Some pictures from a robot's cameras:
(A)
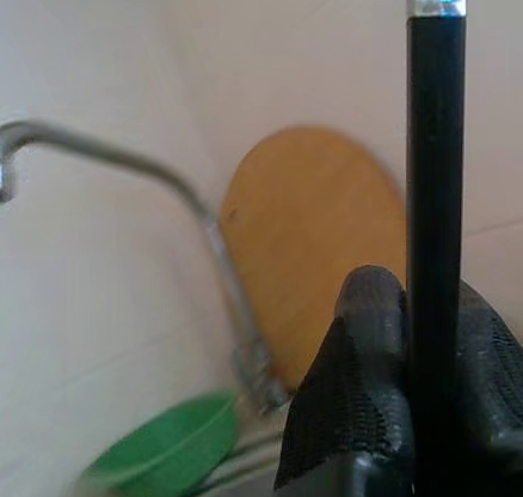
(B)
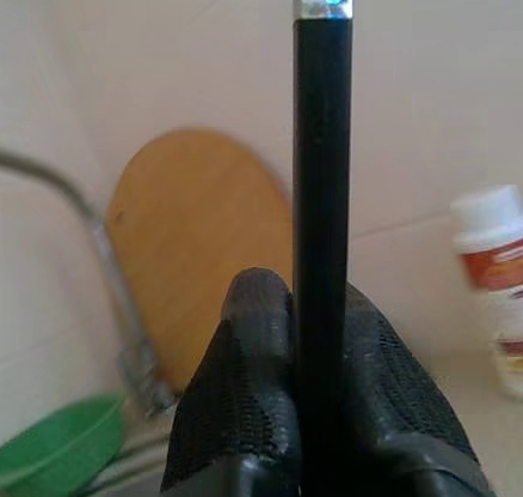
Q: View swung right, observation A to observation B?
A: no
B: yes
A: B: yes
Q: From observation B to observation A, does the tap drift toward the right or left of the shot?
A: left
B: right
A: B: right
